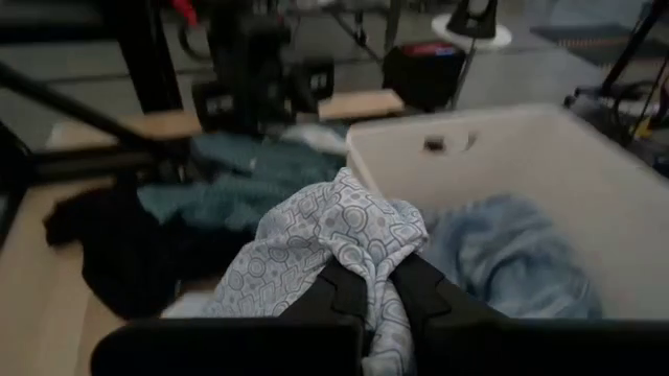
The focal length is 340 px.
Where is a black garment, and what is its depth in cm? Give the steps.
Position in the image: (144, 255)
Edges: (115, 312), (153, 218)
Size in pixels = √((153 - 115)² + (312 - 218)²) = 101 px
Physical size ≈ 12.2 cm
Distance from the camera = focal length · physical size / size in pixels = 340 · 12.2 / 101 = 41.1 cm
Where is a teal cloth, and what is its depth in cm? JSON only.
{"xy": [277, 166], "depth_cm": 50.4}
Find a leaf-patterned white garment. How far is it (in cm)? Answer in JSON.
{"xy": [336, 220], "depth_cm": 9.6}
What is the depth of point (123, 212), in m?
0.429
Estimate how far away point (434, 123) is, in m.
0.389
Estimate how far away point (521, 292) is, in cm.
31.0
